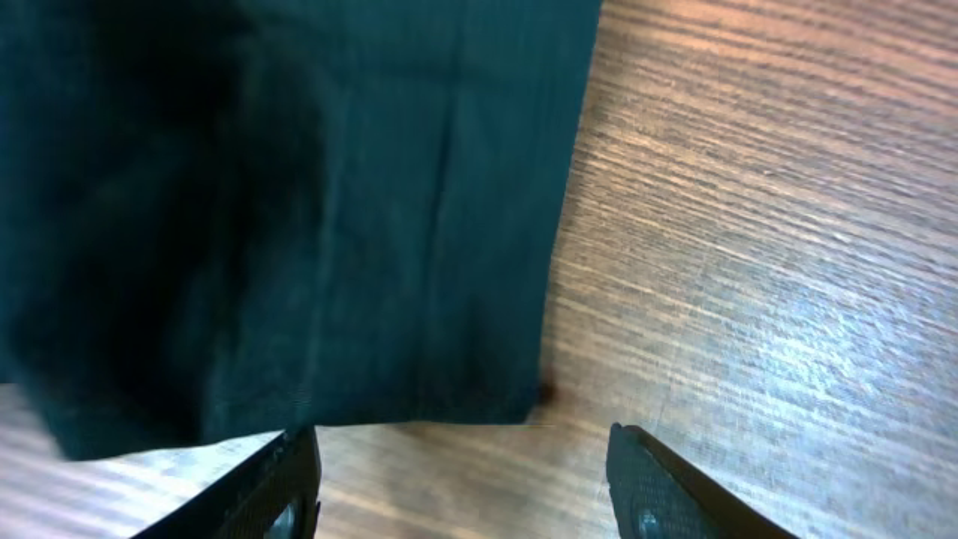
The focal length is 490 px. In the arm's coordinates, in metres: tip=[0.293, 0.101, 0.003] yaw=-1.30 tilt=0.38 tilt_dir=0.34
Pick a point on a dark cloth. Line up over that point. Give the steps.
Dark cloth: at (285, 159)
Going straight down, the gripper lands at: (475, 419)
Error right in the picture ≈ -0.044 m
Error up in the picture ≈ 0.059 m
Picture right, in the arm's axes = (cos(yaw), sin(yaw)) = (cos(-1.30), sin(-1.30)) = (0.267, -0.964)
Picture up, in the arm's axes = (-sin(yaw), cos(yaw)) = (0.964, 0.267)
Move = error right * picture right + error up * picture up = -0.044 * (0.267, -0.964) + 0.059 * (0.964, 0.267) = (0.045, 0.058) m
Goal = tip + move = (0.293, 0.101) + (0.045, 0.058) = (0.338, 0.159) m
Length of the move = sqrt(0.045^2 + 0.058^2) = 0.073 m
Lined up already (within 0.02 m)? 0.073 >= 0.02, so no
